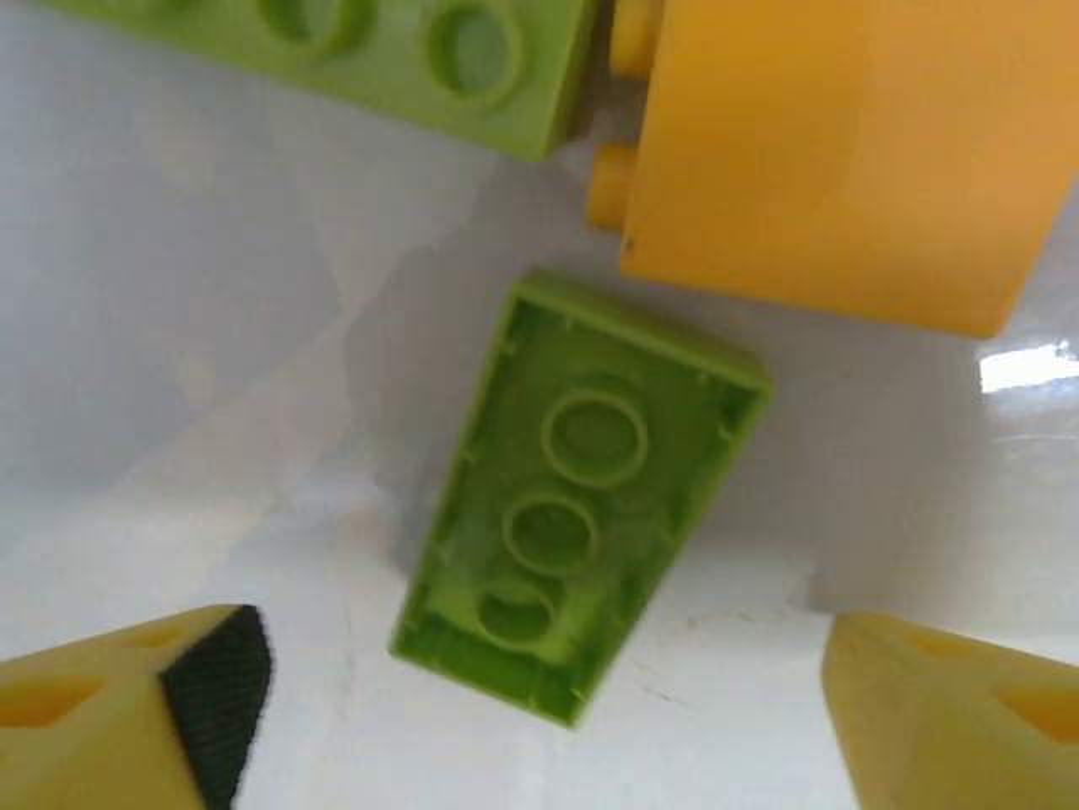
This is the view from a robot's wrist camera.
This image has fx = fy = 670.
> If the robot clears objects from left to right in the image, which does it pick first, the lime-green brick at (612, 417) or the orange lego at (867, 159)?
the lime-green brick
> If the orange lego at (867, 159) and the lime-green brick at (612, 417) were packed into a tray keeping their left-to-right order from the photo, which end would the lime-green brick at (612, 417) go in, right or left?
left
